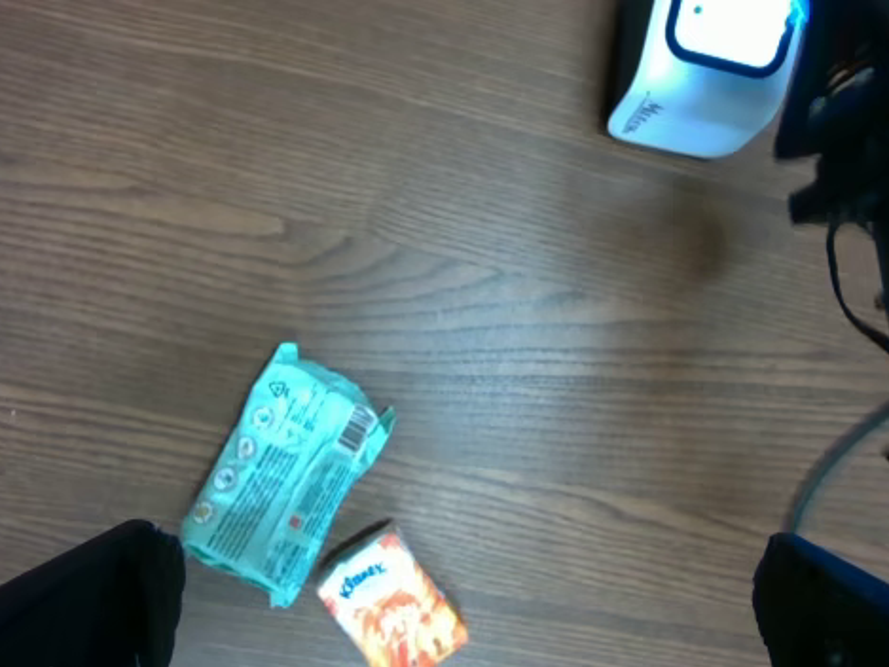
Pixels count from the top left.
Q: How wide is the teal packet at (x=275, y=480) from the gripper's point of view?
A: 0.068 metres
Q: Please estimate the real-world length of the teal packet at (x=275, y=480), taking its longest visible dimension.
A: 0.116 metres
